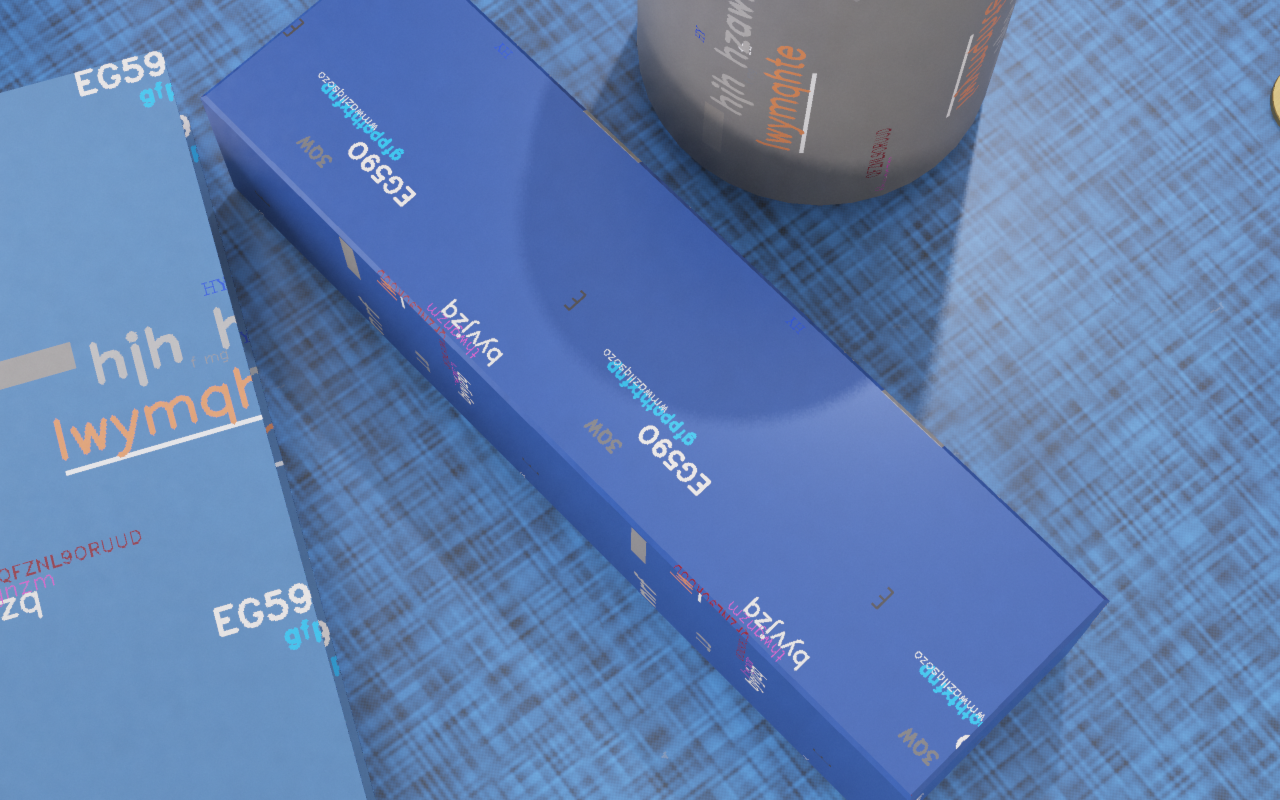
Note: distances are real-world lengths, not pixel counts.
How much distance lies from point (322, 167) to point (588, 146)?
4.6 centimetres

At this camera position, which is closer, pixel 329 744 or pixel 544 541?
pixel 329 744

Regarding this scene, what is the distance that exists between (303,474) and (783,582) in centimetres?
9.8

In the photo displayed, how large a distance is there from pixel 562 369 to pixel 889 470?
57 mm

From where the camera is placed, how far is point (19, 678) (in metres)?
0.378

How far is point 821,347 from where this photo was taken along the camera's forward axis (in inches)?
15.20

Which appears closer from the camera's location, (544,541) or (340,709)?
(340,709)

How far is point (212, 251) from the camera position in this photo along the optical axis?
1.325 ft

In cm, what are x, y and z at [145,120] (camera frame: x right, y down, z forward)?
(-8.9, -5.0, 41.2)

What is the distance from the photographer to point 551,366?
0.384m

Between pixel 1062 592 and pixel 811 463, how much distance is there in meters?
0.046

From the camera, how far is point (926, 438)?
0.381m

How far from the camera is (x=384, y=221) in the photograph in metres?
0.393

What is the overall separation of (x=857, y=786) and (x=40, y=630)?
0.456 feet

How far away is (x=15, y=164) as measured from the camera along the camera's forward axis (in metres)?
0.409

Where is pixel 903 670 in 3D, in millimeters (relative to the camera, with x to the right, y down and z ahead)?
(42, 43, 368)

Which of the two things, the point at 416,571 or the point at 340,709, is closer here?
the point at 340,709

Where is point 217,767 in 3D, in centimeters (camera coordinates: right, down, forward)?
(-6.9, 6.0, 37.4)

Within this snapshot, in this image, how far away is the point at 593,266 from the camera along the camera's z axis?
0.391 m

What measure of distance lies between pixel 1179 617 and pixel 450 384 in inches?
5.41

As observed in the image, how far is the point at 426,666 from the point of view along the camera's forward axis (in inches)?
16.01
